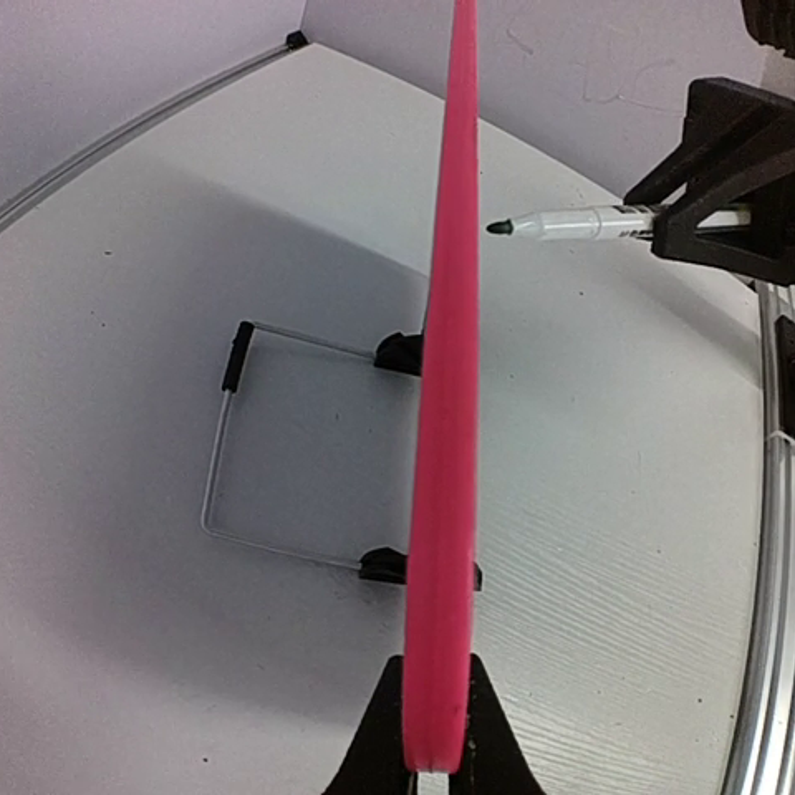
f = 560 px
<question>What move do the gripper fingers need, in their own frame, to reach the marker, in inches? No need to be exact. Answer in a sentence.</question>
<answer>I'd say 2in right, 3in up and 4in forward.</answer>
